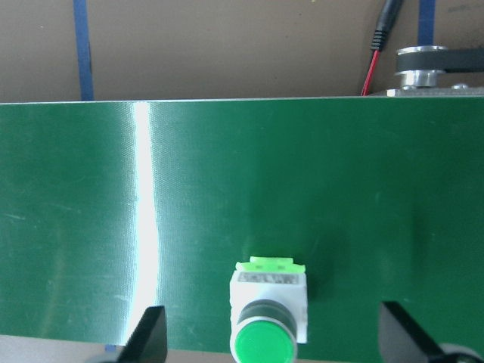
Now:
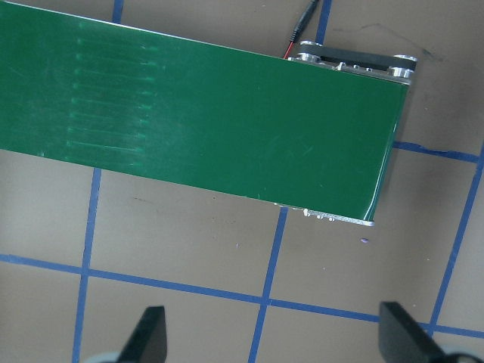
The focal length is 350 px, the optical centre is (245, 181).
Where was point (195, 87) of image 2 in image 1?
[219, 183]
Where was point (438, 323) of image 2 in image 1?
out of view
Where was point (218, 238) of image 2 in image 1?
out of view
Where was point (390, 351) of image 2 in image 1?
on the gripper
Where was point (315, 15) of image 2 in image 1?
out of view
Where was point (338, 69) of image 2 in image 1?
out of view
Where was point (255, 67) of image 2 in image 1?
[327, 124]
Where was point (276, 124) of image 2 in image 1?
[386, 223]
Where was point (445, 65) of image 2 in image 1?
out of view
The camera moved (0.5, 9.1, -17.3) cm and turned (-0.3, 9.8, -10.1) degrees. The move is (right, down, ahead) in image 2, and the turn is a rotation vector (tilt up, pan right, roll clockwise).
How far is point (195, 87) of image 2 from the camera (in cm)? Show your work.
Same point in image 1: (219, 183)
Lens distortion: small
Without the rotation = (219, 183) rotated by (0.3, -9.8, 10.1) degrees = (158, 171)
Disparity in y = 171 - 87 = 84 px
Pixels from centre = 171 - 181 = -10 px
Depth = (focal length * move down - pixels from centre * move ahead) / disparity = (350 * 9.1 - (-10) * (-17.3)) / 84 = (3185 - 173) / 84 = 3012 / 84 = 35.9 cm
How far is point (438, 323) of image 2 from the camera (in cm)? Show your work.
Same point in image 1: out of view, so can't triangulate
Estimated depth: about 49.0 cm
